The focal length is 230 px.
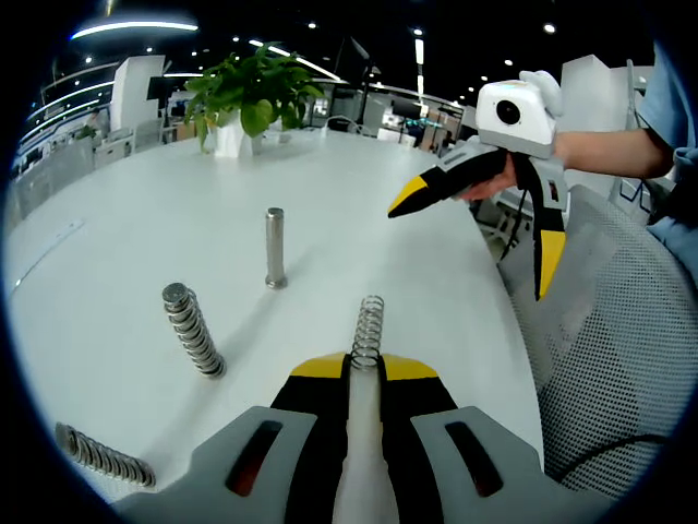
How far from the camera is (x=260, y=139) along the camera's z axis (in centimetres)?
52.8

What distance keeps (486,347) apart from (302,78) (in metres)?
0.59

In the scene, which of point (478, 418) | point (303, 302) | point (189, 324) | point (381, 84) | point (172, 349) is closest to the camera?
point (478, 418)

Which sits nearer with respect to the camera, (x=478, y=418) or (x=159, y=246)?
(x=478, y=418)

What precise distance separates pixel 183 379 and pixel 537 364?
0.26 m

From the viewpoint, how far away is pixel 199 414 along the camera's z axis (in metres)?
0.07

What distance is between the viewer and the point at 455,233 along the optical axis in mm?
311

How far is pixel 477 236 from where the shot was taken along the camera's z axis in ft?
1.05

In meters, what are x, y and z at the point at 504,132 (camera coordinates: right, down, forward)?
(0.130, -0.108, 0.154)

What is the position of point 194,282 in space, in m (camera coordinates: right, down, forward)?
(-0.125, 0.021, 0.144)

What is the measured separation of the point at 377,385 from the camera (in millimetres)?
115

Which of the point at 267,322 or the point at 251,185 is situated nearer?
the point at 267,322

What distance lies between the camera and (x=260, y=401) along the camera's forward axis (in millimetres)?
91

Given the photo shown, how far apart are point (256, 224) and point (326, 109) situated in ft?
19.80

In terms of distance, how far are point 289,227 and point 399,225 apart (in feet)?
0.45

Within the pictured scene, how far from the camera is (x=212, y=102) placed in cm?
35.4

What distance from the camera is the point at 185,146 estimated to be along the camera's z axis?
24.27 inches
